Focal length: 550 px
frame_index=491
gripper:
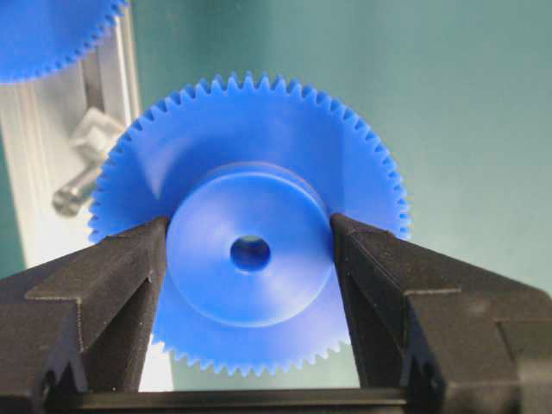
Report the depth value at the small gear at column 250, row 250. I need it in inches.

6.8in

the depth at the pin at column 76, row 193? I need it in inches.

10.7in

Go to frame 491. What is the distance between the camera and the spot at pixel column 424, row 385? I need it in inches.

3.2in

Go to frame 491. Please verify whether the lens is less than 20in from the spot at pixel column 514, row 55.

yes

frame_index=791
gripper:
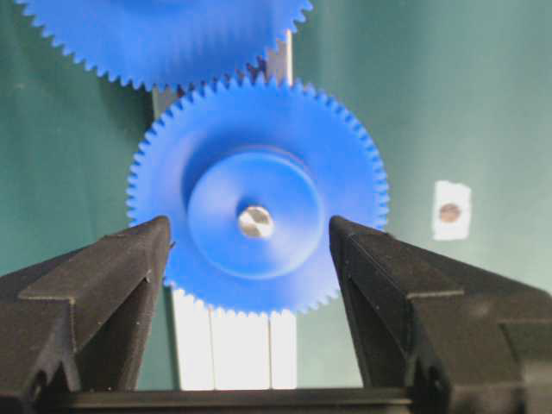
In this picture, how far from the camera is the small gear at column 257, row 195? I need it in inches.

7.9in

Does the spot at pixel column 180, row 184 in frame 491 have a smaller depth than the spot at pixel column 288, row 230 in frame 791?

yes

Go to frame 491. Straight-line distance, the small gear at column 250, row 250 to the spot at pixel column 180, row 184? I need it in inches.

1.2in

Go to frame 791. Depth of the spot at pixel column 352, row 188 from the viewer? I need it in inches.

8.0in

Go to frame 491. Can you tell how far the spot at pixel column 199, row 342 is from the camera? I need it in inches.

7.1in

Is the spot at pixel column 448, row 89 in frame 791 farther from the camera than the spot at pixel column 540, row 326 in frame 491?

yes

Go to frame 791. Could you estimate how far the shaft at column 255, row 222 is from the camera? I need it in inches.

8.0in

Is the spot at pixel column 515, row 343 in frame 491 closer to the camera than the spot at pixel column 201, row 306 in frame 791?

yes

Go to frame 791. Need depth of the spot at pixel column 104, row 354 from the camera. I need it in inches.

5.1in

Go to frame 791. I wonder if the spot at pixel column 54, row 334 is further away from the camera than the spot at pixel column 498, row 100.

no

